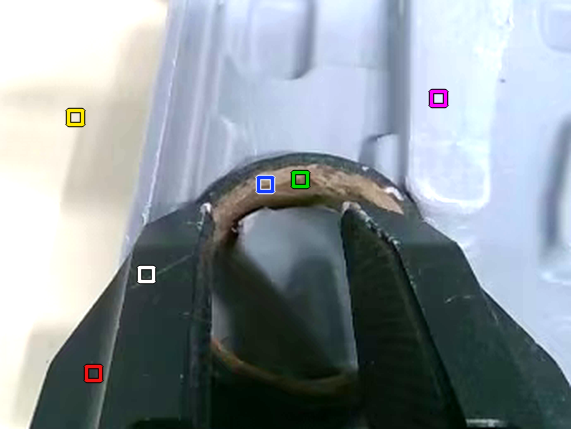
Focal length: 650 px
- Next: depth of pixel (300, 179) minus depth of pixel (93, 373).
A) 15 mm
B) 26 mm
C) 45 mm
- C
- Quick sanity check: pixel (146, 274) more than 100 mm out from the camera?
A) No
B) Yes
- A
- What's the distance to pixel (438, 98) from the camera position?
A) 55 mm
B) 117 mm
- B
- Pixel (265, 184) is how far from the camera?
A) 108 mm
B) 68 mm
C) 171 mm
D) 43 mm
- A
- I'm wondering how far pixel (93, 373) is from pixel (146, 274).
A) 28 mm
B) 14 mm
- B
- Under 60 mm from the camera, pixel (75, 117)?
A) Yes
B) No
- B
